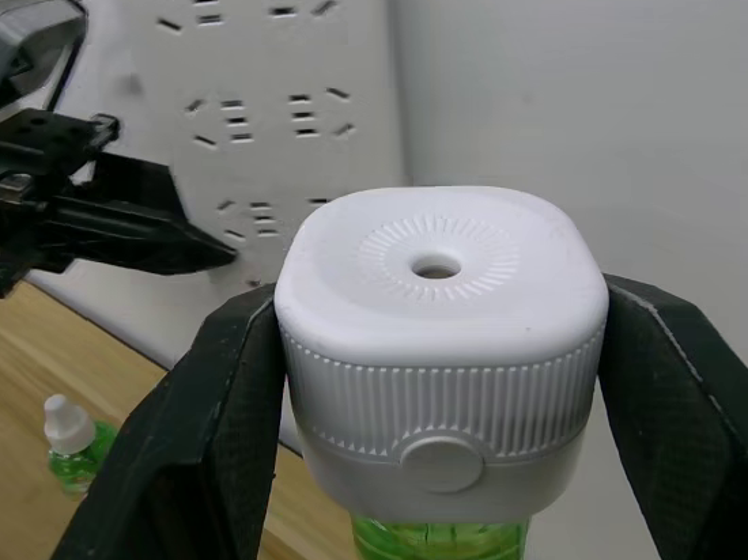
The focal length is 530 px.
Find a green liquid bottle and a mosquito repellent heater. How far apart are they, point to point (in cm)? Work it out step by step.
Green liquid bottle: pixel (433, 543), depth ≈ 9.3 cm
Mosquito repellent heater: pixel (438, 324), depth ≈ 7.6 cm
Difference in the image plane ≈ 4.2 cm
Depth difference = 9.3 − 7.6 = 1.7 cm
Distance = √(difference in the image plane² + depth difference²) = √(4.2² + 1.7²) = 4.5 cm
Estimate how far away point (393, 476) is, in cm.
8.1
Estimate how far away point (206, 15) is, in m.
0.168
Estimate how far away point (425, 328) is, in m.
0.076
